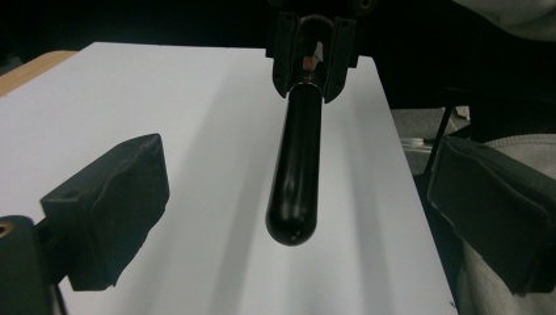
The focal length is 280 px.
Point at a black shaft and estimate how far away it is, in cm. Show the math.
Pixel: (294, 193)
Edge pixels: (276, 163), (317, 165)
Apparent span = √((317 − 276)² + (165 − 163)²) = 41 px
True span ≈ 1.5 cm
Distance = focal length × true span ÷ apparent span = 280 × 1.5 ÷ 41 = 10.2 cm
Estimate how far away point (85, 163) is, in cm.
27.1
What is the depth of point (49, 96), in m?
0.374
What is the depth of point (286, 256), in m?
0.199
